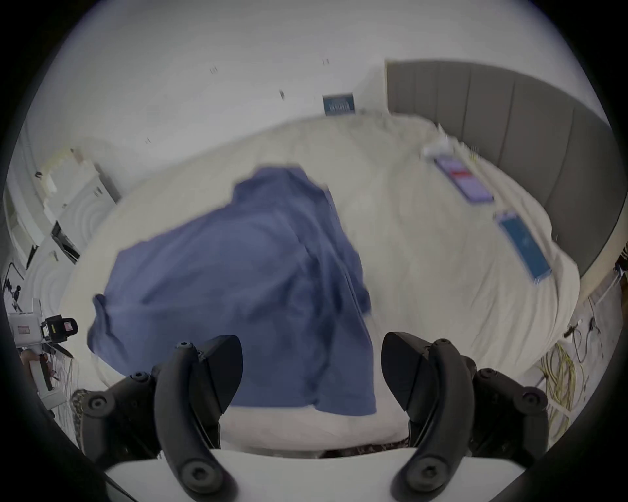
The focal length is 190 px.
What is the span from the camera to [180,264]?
28.0 cm

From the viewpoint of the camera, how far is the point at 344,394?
0.149m

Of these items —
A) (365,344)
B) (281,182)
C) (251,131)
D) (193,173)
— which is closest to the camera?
(365,344)

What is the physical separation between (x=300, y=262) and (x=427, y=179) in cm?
31.5

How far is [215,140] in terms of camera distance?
917 millimetres

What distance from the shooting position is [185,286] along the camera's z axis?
0.250 meters

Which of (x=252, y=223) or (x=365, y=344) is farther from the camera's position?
(x=252, y=223)

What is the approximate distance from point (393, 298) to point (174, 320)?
307 millimetres

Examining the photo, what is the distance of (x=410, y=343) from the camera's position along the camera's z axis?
0.079 meters

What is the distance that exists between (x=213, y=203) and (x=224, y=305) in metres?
0.285

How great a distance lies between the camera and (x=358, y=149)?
44.4cm

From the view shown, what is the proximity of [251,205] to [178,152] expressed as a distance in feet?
3.743

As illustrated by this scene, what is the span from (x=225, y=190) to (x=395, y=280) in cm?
43.3

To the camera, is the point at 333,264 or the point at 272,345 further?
the point at 333,264

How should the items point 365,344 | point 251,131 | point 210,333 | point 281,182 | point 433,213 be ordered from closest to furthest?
point 365,344
point 210,333
point 433,213
point 281,182
point 251,131

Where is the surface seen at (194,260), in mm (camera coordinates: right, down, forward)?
(-209, 16, 280)

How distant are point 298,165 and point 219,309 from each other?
1.218 ft

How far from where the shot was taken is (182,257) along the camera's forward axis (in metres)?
0.291

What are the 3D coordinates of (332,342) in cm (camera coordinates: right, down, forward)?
(2.0, 9.9, 18.6)

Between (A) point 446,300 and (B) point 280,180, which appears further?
(B) point 280,180

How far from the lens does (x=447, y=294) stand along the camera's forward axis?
190 mm

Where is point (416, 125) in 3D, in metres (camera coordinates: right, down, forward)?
(0.371, -0.456, 0.505)

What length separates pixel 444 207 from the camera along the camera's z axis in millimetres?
275
